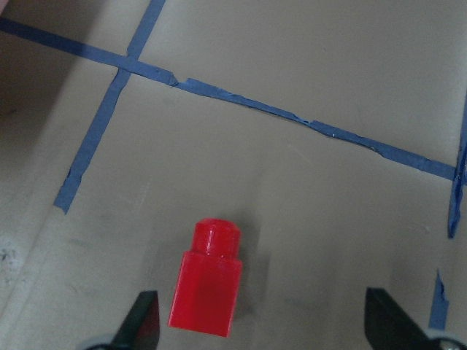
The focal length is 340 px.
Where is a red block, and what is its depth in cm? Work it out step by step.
Location: (205, 298)
Edge pixels: (198, 331), (219, 220)
Apparent size = sqrt((219 - 198)^2 + (331 - 220)^2) = 113 px
Physical size ≈ 5.7 cm
Distance = focal length * physical size / apparent size = 340 * 5.7 / 113 = 17.2 cm
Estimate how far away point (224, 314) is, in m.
0.167
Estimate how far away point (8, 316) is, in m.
0.190
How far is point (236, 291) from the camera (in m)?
0.170
